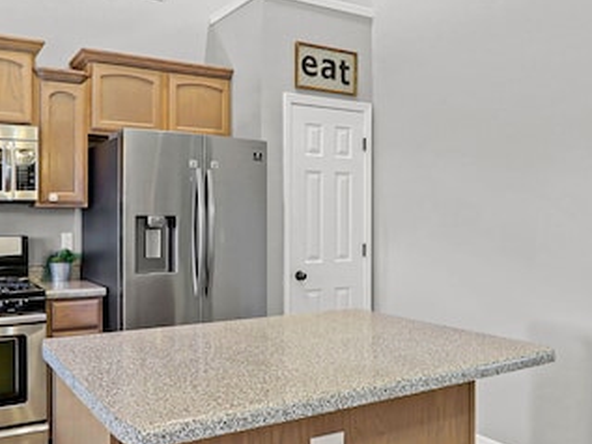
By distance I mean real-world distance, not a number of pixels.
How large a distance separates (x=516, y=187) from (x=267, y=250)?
149cm

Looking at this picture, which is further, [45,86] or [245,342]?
[45,86]

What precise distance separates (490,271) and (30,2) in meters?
3.31

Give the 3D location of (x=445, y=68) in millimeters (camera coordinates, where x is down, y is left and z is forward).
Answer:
(-936, -897, 3879)

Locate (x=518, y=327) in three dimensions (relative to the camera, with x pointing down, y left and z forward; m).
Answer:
(0.56, -1.18, 3.50)

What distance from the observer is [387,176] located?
4290 millimetres

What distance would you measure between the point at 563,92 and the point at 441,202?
0.96 m

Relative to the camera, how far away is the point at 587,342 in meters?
3.18

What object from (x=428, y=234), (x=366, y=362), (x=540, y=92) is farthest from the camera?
(x=428, y=234)

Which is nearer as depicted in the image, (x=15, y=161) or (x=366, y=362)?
(x=366, y=362)

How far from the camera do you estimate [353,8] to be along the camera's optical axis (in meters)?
4.31

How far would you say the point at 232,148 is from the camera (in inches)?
149

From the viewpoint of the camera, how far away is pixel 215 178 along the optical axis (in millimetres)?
3720

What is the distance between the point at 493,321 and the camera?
362 centimetres

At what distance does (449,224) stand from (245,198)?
1234 mm

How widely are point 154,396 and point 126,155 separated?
2.24 meters

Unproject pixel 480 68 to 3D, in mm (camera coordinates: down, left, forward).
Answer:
(-881, -1045, 3664)

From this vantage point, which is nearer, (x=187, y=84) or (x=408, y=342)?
(x=408, y=342)

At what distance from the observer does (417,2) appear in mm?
4065

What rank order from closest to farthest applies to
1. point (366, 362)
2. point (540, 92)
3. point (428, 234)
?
point (366, 362) < point (540, 92) < point (428, 234)

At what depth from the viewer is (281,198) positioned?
4012 mm

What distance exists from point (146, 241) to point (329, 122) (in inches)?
58.5

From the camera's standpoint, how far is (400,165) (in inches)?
165
